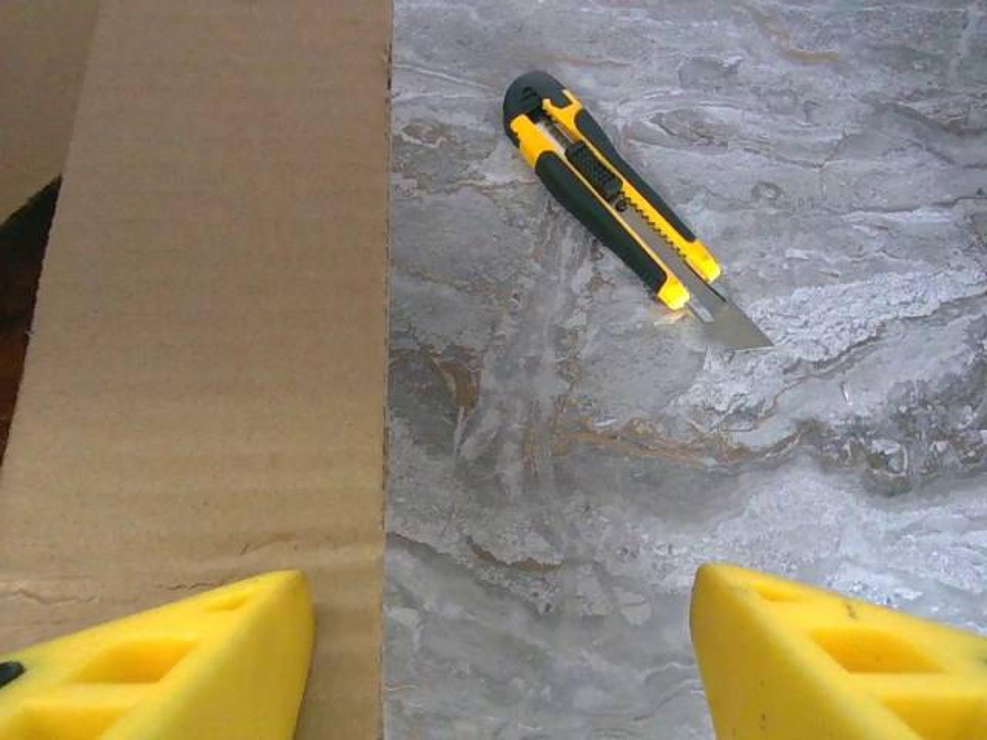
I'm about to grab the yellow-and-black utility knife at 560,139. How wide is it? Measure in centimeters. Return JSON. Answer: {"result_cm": 3}
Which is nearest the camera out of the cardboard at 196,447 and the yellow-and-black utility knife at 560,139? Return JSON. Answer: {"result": "cardboard"}
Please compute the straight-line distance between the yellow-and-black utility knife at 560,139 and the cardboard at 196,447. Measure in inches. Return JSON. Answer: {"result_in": 10}
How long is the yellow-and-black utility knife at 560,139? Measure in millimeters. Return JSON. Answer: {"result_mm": 171}
